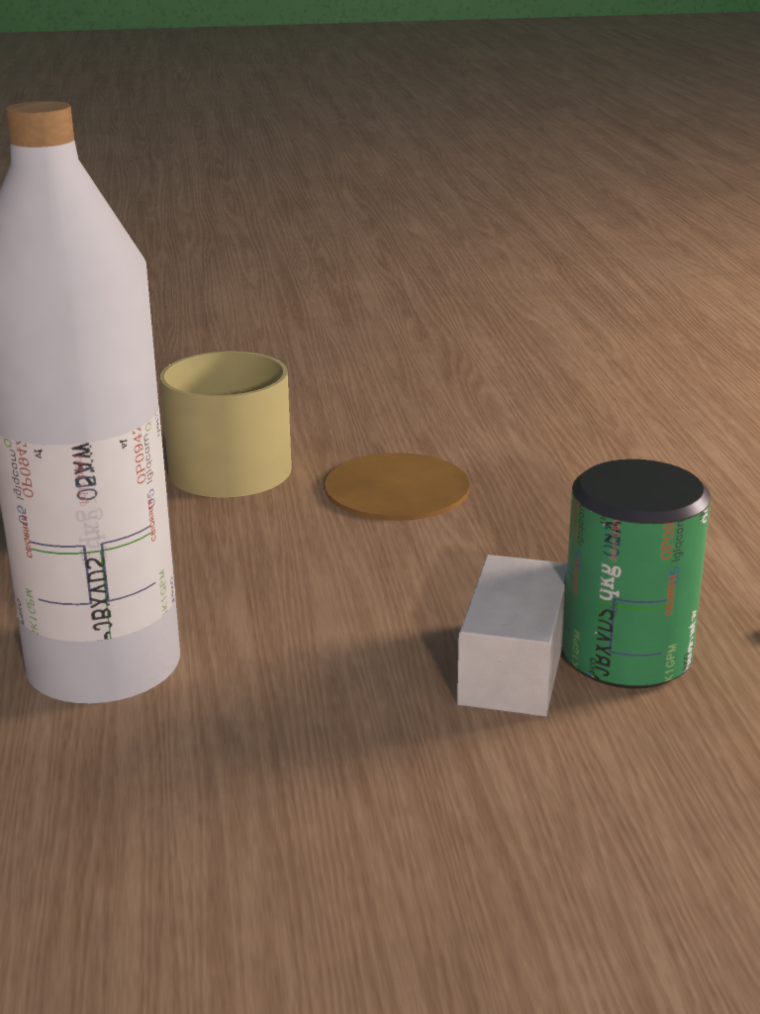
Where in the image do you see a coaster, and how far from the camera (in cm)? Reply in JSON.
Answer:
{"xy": [397, 486], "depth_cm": 97.3}

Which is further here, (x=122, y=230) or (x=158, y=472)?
(x=158, y=472)

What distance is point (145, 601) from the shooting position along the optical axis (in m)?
0.730

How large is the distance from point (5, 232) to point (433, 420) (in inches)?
19.91

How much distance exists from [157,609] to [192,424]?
9.34 inches

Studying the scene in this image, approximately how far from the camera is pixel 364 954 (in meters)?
0.574

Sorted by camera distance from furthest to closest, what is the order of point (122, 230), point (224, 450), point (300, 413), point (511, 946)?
point (300, 413) → point (224, 450) → point (122, 230) → point (511, 946)

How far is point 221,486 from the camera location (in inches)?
38.00

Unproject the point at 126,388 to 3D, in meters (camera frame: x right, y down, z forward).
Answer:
(-0.127, -0.059, 0.676)

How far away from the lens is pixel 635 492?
2.365 ft

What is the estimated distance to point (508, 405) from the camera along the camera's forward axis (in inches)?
44.07

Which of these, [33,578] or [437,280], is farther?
[437,280]

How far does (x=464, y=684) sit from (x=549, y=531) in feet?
0.711

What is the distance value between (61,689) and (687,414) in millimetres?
583

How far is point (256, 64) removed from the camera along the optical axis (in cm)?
275.8

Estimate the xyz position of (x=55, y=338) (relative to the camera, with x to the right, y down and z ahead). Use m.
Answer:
(-0.155, -0.081, 0.647)

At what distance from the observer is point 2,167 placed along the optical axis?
6.326 ft

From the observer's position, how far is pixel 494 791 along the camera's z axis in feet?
2.200

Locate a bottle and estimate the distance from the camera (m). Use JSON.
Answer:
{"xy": [79, 429], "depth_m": 0.670}
